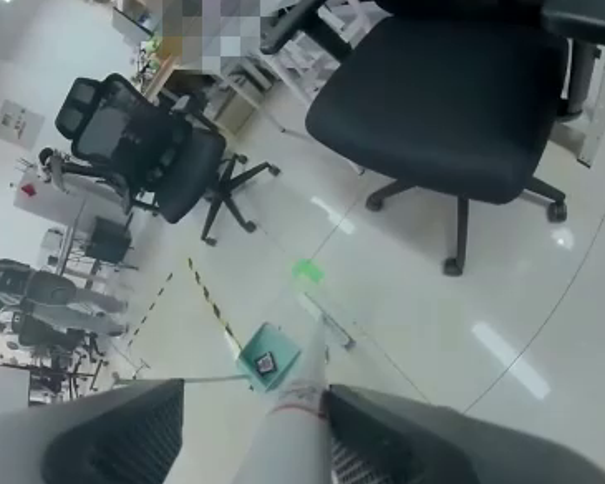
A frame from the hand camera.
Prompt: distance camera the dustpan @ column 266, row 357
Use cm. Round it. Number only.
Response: 107

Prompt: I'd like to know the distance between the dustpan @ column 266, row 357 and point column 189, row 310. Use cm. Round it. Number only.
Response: 77

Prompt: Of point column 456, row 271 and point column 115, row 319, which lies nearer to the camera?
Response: point column 456, row 271

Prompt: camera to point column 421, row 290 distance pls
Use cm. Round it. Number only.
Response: 86

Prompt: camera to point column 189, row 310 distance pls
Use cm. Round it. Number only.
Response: 155

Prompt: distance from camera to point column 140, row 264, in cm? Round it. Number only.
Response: 235

